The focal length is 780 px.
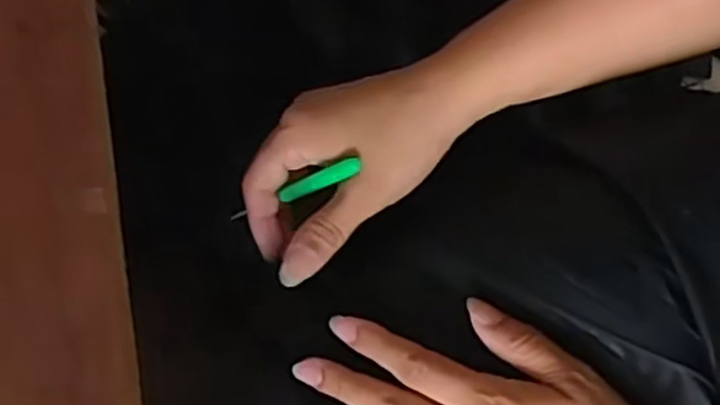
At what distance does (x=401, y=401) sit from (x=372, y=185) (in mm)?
108

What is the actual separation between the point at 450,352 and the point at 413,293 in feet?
0.11

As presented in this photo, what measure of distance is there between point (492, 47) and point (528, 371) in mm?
159

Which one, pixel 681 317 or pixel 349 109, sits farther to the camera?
pixel 349 109

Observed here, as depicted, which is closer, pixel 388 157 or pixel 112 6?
pixel 388 157

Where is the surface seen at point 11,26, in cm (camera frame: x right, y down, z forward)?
(-15.0, -7.6, 35.9)

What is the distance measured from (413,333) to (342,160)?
93mm

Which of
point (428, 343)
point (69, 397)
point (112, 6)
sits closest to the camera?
point (69, 397)

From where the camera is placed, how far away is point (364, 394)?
0.37 meters

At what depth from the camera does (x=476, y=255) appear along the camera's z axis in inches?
15.14

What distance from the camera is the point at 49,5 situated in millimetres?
363

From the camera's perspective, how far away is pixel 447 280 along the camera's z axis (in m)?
0.38

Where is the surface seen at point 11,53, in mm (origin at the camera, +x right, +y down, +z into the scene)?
(-150, -64, 356)

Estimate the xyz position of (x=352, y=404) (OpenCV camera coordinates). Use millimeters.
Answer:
(-3, 98, 375)

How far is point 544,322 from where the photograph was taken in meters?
0.37

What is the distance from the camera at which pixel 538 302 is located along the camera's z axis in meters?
0.37

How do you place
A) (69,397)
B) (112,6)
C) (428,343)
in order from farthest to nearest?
1. (112,6)
2. (428,343)
3. (69,397)

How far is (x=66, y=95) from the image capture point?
353 millimetres

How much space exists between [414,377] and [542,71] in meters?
0.17

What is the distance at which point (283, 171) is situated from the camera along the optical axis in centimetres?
42.2

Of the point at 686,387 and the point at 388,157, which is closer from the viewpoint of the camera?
the point at 686,387

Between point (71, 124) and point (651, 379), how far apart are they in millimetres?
283

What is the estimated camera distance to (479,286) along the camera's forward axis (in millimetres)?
381
